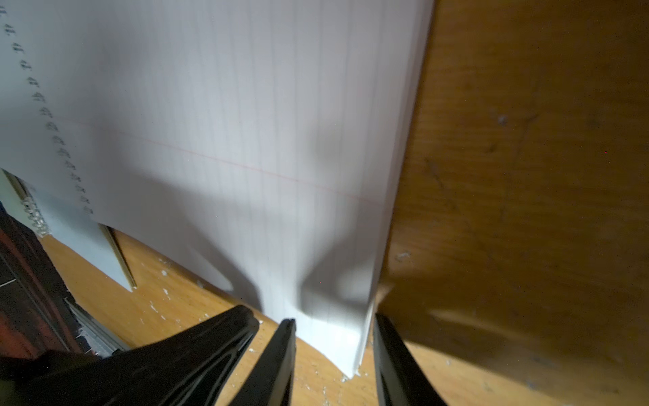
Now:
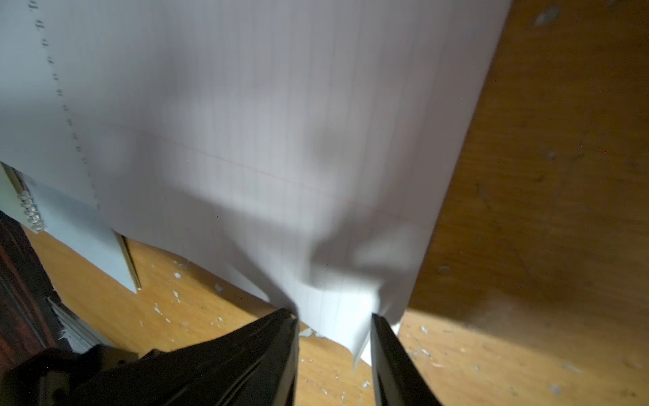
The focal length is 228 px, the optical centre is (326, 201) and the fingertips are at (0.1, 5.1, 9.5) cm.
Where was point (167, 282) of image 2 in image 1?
[157, 280]
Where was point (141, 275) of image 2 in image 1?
[135, 274]
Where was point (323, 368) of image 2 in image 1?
[302, 363]
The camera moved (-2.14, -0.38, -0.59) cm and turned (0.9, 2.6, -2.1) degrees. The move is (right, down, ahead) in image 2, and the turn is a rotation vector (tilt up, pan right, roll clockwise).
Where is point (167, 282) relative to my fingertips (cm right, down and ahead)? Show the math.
Match in image 1: (157, 280)
Lens distortion: small
Without the rotation = (157, 280) rotated by (-0.9, -2.6, 2.1) degrees = (136, 280)
Shift in x = 136 - 167 = -31 px
Pixels from centre = 136 - 326 = -190 px
Depth = (focal length × move right - pixels from centre × move ahead) / shift = (228 × (-2.14) - (-190) × (-0.59)) / (-31) = (-487.92 - 112.1) / (-31) = -600.02 / (-31) = 19.4 cm
Right of the camera ≈ -13.7 cm
Down from the camera ≈ 6.5 cm
From the fingertips = (right, down, depth) - fingertips = (-13.7, 6.5, 19.4) - (0.1, 5.1, 9.5) = (-13.8, 1.4, 9.9) cm
Between the fingers? no
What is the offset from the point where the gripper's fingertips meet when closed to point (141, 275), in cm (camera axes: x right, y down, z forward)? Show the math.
Match in image 1: (135, 274)
Lens distortion: small
Without the rotation = (135, 274) rotated by (-0.9, -2.6, 2.1) degrees = (113, 273)
Shift in x = 113 - 141 = -28 px
Pixels from centre = 113 - 326 = -213 px
Depth = (focal length × move right - pixels from centre × move ahead) / shift = (228 × (-2.14) - (-213) × (-0.59)) / (-28) = (-487.92 - 125.67) / (-28) = -613.59 / (-28) = 21.9 cm
Right of the camera ≈ -18.0 cm
Down from the camera ≈ 6.6 cm
From the fingertips = (right, down, depth) - fingertips = (-18.0, 6.6, 21.9) - (0.1, 5.1, 9.5) = (-18.1, 1.5, 12.4) cm
Between the fingers? no
